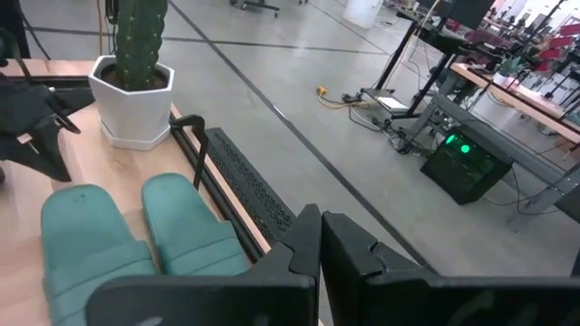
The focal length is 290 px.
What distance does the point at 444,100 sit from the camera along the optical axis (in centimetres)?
261.7

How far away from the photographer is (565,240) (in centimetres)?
244.3

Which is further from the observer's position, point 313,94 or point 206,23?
point 206,23

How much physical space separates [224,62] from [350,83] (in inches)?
59.92

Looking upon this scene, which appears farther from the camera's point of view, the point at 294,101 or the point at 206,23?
the point at 206,23

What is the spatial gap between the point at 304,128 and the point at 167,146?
196.2cm

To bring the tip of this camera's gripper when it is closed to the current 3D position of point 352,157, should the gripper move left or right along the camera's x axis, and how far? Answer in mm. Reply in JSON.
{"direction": "right", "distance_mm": 500}

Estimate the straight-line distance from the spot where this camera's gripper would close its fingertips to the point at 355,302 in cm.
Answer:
4.6

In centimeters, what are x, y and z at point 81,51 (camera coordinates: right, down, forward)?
(-169.1, -91.5, 235.3)

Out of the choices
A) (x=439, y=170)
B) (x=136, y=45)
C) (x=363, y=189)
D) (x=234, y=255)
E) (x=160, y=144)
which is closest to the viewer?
(x=234, y=255)

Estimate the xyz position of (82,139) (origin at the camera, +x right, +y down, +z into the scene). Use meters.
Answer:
(-0.393, -0.046, 0.553)

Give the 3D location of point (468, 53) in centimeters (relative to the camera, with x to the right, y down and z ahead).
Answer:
(155.2, -96.1, 253.8)

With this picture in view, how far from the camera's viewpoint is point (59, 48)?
2.28 m

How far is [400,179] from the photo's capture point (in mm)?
2377

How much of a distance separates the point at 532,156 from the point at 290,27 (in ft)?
11.81

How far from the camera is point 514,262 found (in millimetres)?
2012

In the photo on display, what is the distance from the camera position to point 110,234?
36.0 cm

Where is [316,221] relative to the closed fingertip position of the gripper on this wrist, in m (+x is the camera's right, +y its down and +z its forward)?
(-0.003, -0.001, -0.020)

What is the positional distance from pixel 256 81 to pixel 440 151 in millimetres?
1807

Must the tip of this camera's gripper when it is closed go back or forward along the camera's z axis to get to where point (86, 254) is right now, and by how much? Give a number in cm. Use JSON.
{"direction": "forward", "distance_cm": 22.3}

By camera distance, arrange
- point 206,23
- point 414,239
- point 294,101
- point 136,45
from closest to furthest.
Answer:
point 136,45
point 414,239
point 294,101
point 206,23

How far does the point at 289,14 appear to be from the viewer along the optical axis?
5.15 metres

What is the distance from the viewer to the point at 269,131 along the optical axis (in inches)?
91.64

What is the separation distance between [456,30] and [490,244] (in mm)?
1859

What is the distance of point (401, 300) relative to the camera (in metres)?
0.04

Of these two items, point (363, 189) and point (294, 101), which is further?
point (294, 101)
